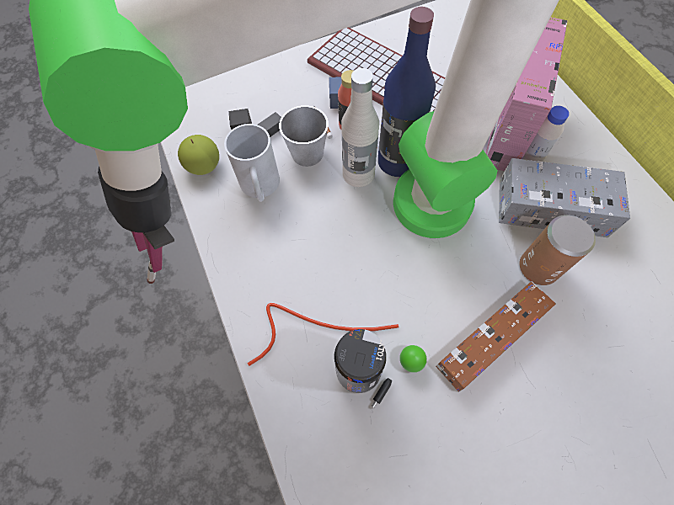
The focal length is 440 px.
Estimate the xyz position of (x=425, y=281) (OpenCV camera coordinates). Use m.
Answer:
(0.145, 0.048, 0.723)

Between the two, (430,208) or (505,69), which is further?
(430,208)

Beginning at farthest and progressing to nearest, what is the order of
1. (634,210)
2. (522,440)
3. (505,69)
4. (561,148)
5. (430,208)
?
(561,148) → (634,210) → (430,208) → (522,440) → (505,69)

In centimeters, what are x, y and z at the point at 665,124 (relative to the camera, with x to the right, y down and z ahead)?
(56.3, -22.0, 75.1)

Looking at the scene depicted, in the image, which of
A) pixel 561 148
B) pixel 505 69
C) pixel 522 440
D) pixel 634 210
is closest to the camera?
pixel 505 69

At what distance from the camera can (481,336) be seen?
646 millimetres

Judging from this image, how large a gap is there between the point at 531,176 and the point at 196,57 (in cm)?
57.2

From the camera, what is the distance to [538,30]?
43.5cm

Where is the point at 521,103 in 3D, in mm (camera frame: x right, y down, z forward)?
(280, -227, 668)

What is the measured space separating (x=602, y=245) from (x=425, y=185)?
34.7cm

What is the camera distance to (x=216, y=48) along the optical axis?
0.352 meters

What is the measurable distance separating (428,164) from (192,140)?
41.9cm

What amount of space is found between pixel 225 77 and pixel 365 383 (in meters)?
0.705

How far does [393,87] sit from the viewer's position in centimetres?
64.3

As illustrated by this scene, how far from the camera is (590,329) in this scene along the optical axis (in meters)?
0.683

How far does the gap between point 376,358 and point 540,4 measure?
16.32 inches

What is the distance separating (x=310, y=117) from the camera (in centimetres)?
80.0

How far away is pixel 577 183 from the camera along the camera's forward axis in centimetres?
71.7

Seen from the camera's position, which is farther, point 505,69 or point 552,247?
point 552,247

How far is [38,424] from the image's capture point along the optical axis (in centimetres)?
123.5

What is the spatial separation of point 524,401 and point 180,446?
953mm

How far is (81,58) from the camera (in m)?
0.309
